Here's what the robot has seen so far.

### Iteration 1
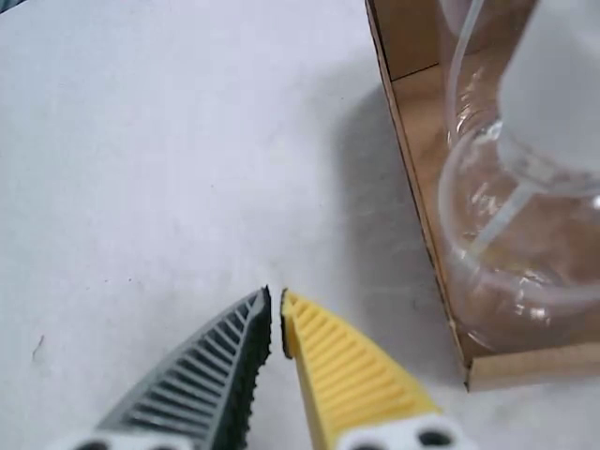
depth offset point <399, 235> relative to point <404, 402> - 9.7 cm
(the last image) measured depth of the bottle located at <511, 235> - 16.6 cm

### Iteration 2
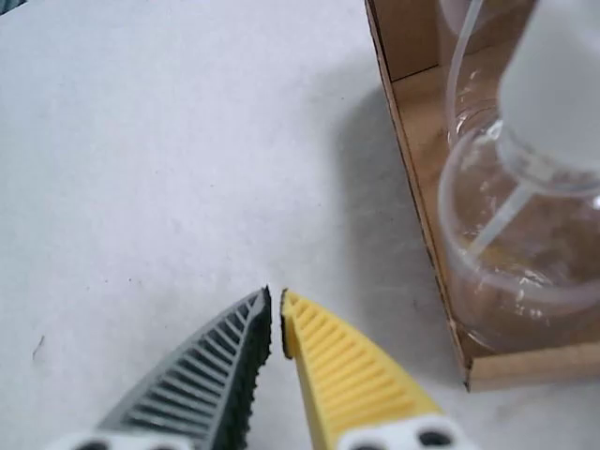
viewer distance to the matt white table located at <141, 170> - 24.9 cm
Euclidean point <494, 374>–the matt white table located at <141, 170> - 21.3 cm
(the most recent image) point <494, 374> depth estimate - 10.8 cm
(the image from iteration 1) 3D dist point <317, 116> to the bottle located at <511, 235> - 11.3 cm
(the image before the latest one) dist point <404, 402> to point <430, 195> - 11.7 cm
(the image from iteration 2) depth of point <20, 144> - 29.6 cm
